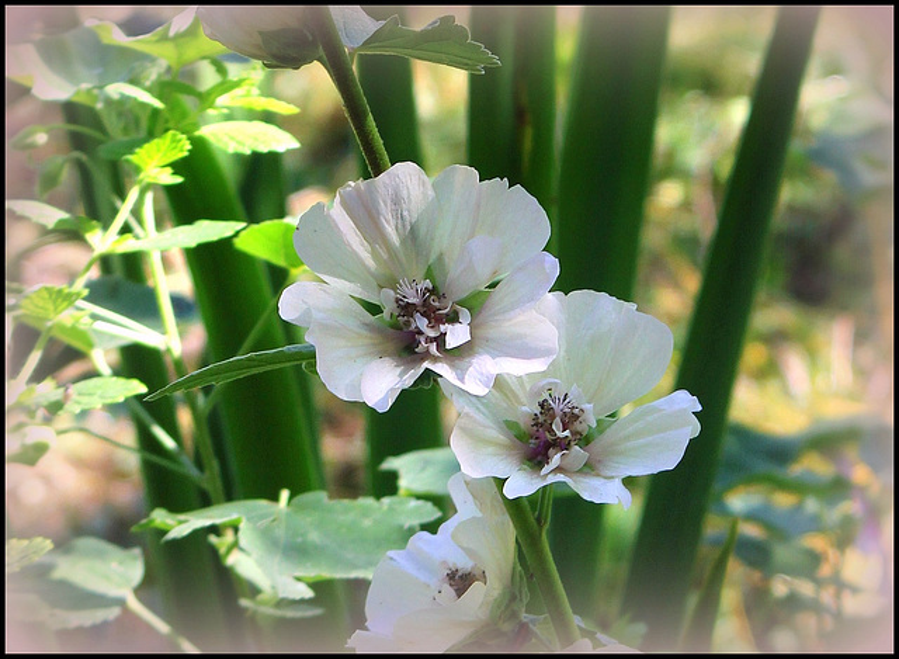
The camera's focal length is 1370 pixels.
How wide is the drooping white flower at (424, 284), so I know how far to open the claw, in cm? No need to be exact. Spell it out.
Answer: five centimetres
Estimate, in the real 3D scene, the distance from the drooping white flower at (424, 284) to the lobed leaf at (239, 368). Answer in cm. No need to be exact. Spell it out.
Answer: four centimetres
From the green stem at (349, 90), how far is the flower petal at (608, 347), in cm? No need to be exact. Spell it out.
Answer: seven centimetres
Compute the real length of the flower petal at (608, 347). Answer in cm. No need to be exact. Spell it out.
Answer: three centimetres
